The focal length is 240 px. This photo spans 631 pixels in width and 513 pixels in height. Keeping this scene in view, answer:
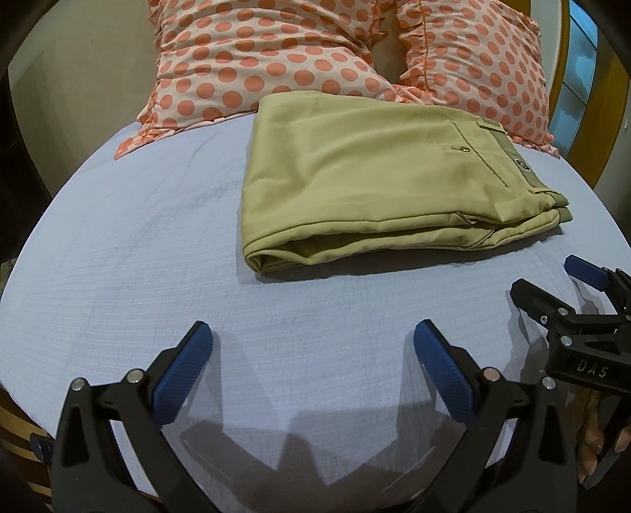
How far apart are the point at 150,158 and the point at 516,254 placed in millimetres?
401

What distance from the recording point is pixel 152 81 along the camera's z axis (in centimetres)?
35.2

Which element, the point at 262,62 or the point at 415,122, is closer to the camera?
the point at 415,122

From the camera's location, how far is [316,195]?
0.480 feet

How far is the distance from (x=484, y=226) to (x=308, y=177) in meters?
0.129

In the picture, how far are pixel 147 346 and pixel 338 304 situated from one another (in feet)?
0.353

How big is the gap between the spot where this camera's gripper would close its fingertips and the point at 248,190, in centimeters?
9.1

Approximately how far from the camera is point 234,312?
0.118 m

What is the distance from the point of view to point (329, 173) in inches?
6.71

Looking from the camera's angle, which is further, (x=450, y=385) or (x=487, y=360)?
(x=487, y=360)

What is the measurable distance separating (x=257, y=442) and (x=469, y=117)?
0.409 m

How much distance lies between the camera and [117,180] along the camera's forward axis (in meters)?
0.211

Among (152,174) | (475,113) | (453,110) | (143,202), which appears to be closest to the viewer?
(143,202)

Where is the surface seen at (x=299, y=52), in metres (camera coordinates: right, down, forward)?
(-0.024, -0.324, 0.276)

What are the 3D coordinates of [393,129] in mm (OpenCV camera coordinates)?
(78, -128, 207)

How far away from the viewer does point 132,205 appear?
175 mm

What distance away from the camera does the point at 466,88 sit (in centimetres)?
28.2

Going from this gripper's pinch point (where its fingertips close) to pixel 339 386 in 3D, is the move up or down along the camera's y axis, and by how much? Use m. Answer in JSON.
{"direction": "down", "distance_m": 0.022}

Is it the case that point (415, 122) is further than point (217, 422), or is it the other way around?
point (415, 122)

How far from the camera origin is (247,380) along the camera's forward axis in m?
0.097

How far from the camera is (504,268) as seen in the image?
0.134 m

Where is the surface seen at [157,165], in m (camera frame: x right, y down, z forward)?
(-0.181, -0.106, 0.219)

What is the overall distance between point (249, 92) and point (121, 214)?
0.782 ft

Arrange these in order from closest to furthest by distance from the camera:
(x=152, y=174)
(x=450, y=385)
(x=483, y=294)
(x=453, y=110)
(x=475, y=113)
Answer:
(x=450, y=385), (x=483, y=294), (x=152, y=174), (x=453, y=110), (x=475, y=113)

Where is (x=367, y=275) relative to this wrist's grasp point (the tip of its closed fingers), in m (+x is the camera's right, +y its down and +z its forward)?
(0.029, -0.025, 0.002)

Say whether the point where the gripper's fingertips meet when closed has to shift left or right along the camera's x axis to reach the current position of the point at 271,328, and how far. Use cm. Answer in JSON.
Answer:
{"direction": "left", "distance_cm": 2.1}

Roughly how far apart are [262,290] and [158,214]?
11.7 cm
